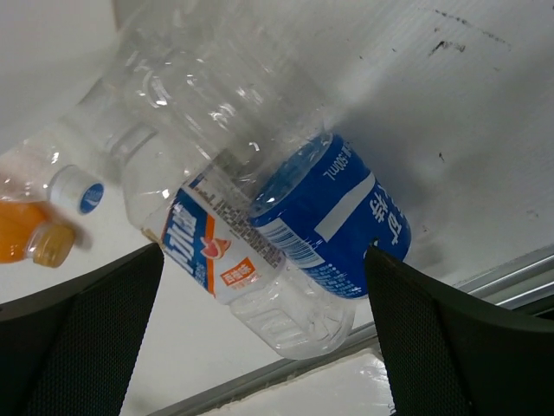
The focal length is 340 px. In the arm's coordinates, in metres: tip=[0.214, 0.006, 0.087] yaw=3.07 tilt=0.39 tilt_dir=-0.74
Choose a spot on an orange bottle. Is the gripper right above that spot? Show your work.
Orange bottle: pixel (29, 236)
Going straight down, the gripper lands at: (273, 231)
Error right in the picture ≈ -0.246 m
Error up in the picture ≈ -0.098 m
Picture right, in the arm's axes = (cos(yaw), sin(yaw)) = (cos(3.07), sin(3.07)) = (-0.997, 0.072)
Picture up, in the arm's axes = (-sin(yaw), cos(yaw)) = (-0.072, -0.997)
Move = error right × picture right + error up × picture up = -0.246 × (-0.997, 0.072) + (-0.098) × (-0.072, -0.997) = (0.252, 0.080) m
Target = tip + move = (0.214, 0.006) + (0.252, 0.080) = (0.466, 0.086) m
Length of the move = √(0.252² + 0.080²) = 0.264 m
Lined up (within 0.02 m)? 0.264 ≥ 0.02, so no
